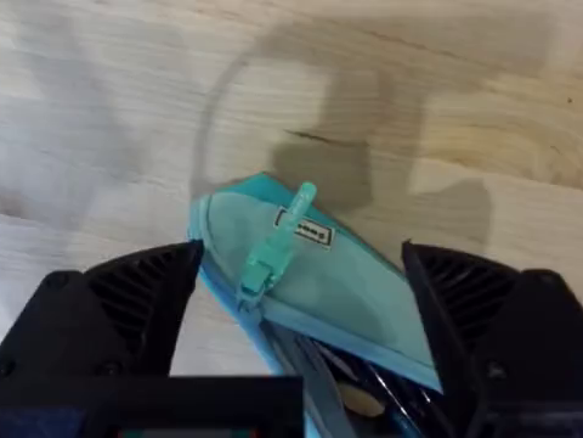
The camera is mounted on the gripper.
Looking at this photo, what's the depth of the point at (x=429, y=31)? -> about 25.6 centimeters
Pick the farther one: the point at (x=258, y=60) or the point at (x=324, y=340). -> the point at (x=258, y=60)
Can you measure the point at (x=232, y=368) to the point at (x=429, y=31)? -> about 25.6 centimeters
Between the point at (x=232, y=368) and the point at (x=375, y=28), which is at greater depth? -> the point at (x=232, y=368)
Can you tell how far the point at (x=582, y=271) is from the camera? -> about 28.9 centimeters
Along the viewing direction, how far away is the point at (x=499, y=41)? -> about 25.6 centimeters
